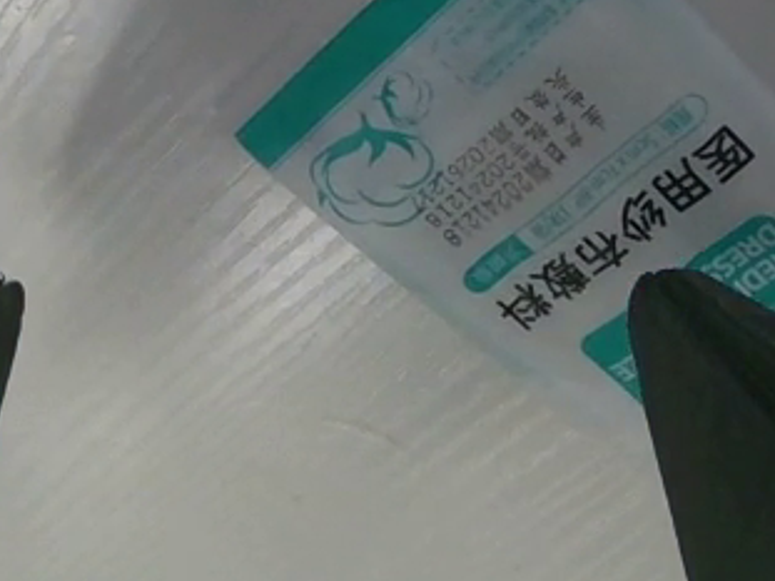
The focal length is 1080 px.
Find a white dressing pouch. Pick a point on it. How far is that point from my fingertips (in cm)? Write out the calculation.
Where the fingertips would meet: at (320, 279), depth ≈ 14.9 cm
White dressing pouch: at (527, 133), depth ≈ 15.6 cm
Ahead = object depth − fingertip depth = 15.6 − 14.9 = 0.7 cm
Right of the fingertips ≈ 3.0 cm
Down from the fingertips ≈ -2.0 cm
Total distance = √(ahead² + right² + down²) = √(0.7² + 3.0² + (-2.0)²) = 3.7 cm
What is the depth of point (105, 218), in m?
0.17
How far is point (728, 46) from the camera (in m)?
0.15
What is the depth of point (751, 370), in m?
0.11
